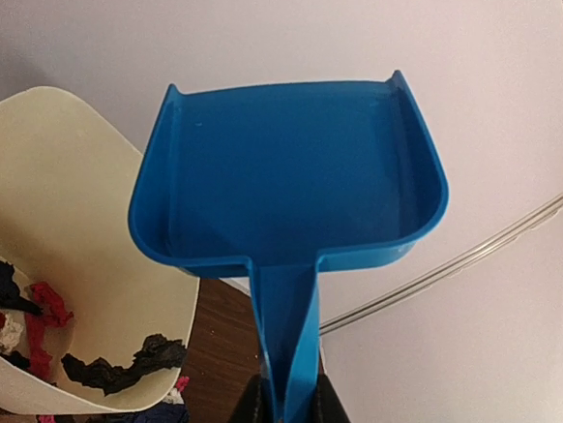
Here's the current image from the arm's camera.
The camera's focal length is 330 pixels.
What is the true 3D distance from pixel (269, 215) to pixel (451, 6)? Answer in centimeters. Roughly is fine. 51
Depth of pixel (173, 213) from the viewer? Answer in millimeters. 138
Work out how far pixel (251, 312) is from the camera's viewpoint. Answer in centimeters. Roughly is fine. 77
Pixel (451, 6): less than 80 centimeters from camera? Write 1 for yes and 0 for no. 1
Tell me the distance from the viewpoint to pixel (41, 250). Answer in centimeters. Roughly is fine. 32
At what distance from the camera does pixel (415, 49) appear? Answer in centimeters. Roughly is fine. 46
